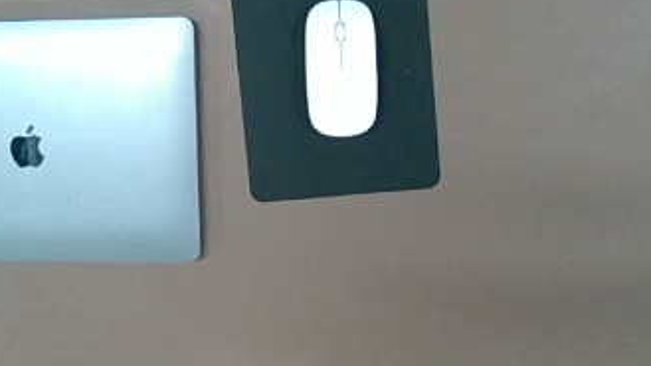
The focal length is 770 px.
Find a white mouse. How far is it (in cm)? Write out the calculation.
Location: (341, 60)
Opposite edges: (305, 68), (376, 68)
Apparent span = 376 − 305 = 71 px
Real span ≈ 5.9 cm
Depth = focal length × real span ÷ apparent span = 770 × 5.9 ÷ 71 = 64.0 cm
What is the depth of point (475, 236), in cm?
66.3
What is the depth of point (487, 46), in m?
0.64
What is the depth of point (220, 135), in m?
0.67
